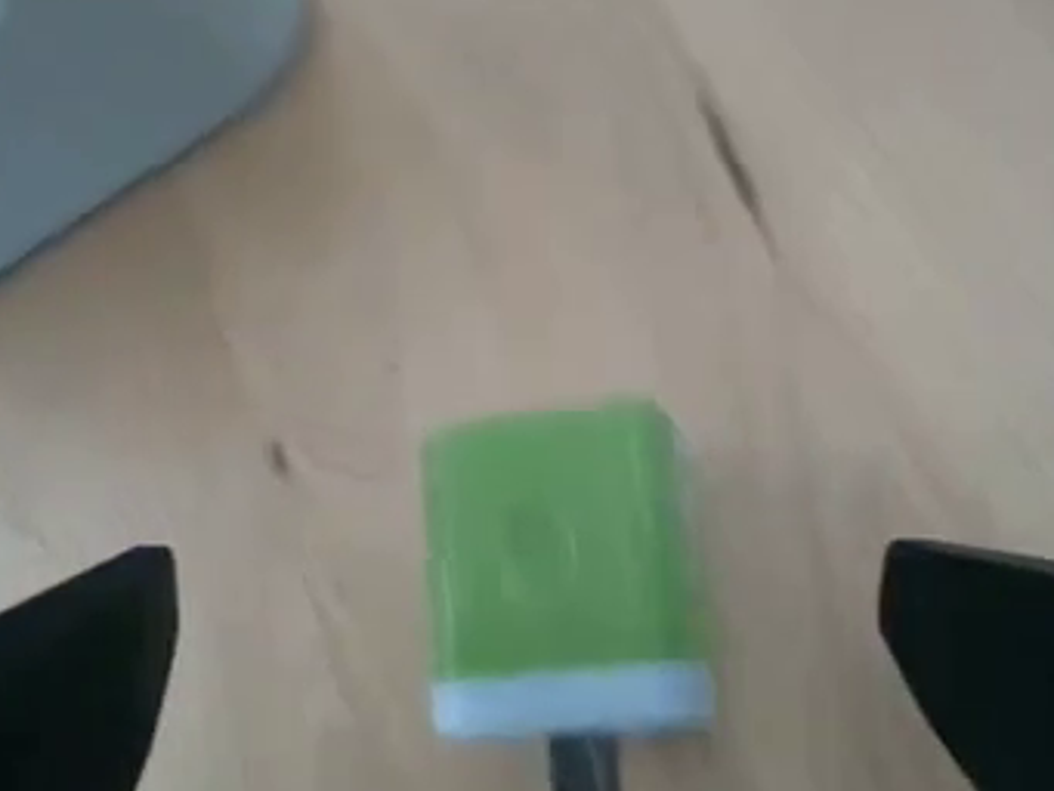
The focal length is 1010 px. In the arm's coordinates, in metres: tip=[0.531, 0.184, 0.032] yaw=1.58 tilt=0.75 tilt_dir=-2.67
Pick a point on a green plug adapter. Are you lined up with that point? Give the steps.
Green plug adapter: at (564, 585)
Spot straight below the gripper: (559, 594)
Offset right in the image ~ 0.001 m
Offset up in the image ~ 0.001 m
Image right, in the arm's axes = (cos(yaw), sin(yaw)) = (cos(1.58), sin(1.58)) = (-0.009, 1.000)
Image up, in the arm's axes = (-sin(yaw), cos(yaw)) = (-1.000, -0.009)
Move = offset right * image right + offset up * image up = 0.001 * (-0.009, 1.000) + 0.001 * (-1.000, -0.009) = (-0.001, 0.001) m
New position = tip + move = (0.531, 0.184) + (-0.001, 0.001) = (0.530, 0.185) m
Distance to move = sqrt((-0.001)**2 + 0.001**2) = 0.001 m
Lined up (within 0.02 m)? 0.001 < 0.02, so yes
